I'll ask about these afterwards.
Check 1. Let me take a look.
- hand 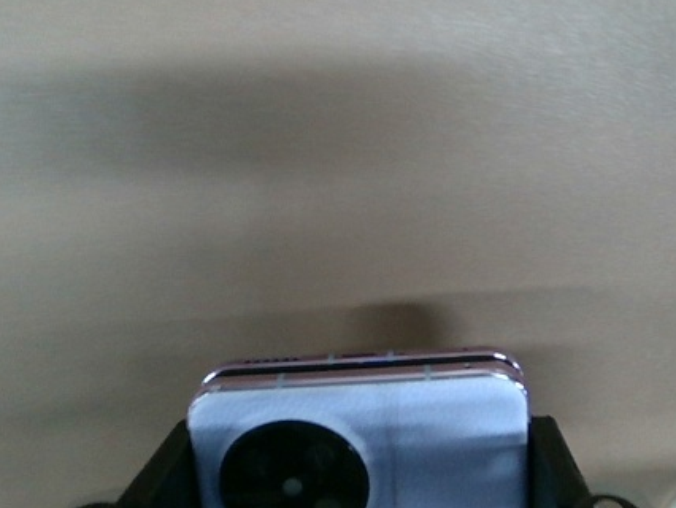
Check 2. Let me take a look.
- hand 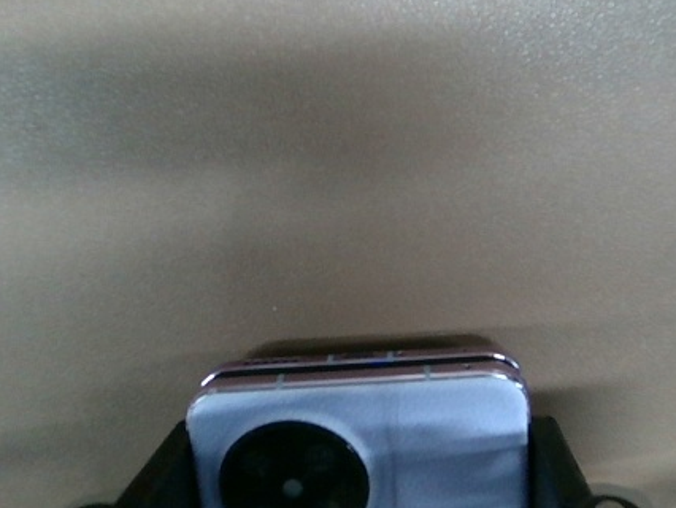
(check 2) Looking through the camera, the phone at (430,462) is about fourteen centimetres away.
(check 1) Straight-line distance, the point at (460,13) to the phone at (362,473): twelve centimetres.
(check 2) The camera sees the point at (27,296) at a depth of fifteen centimetres.
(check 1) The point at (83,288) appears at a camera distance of nineteen centimetres.
